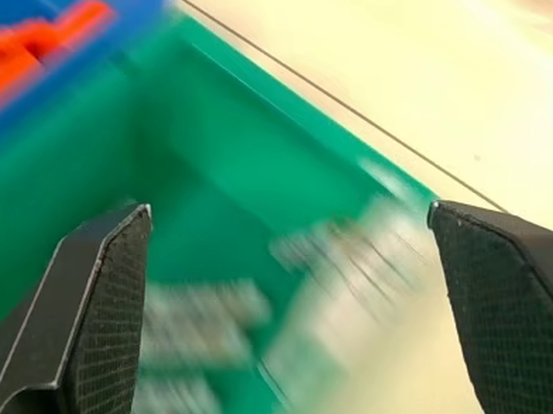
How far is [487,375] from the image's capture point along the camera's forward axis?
8.7cm

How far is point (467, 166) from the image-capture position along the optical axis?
0.294m

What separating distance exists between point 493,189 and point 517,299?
227 mm

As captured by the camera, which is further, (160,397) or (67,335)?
(160,397)

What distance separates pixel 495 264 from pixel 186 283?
156mm

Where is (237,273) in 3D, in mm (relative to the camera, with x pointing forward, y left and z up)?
(227, 16, -27)

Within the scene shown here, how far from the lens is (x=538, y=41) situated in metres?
0.349

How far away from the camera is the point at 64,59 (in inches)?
7.80

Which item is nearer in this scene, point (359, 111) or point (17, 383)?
point (17, 383)

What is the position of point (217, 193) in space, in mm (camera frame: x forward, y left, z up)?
(246, 26, 6)

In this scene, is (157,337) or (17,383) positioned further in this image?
(157,337)

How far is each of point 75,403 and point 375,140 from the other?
23.9 centimetres

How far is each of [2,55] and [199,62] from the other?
10.2cm

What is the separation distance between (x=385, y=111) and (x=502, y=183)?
0.068 meters

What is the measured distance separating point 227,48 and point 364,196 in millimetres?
78

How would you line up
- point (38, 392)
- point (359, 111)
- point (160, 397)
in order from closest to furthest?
1. point (38, 392)
2. point (160, 397)
3. point (359, 111)

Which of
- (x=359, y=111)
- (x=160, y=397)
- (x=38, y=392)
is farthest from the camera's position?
(x=359, y=111)

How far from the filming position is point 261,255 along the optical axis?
23.4cm

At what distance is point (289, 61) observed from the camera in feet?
0.973

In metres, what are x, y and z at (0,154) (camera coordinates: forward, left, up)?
(0.172, 0.090, 0.017)

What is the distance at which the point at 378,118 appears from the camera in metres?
0.292

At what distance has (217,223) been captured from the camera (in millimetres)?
238

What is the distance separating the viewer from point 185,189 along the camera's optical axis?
24.3cm
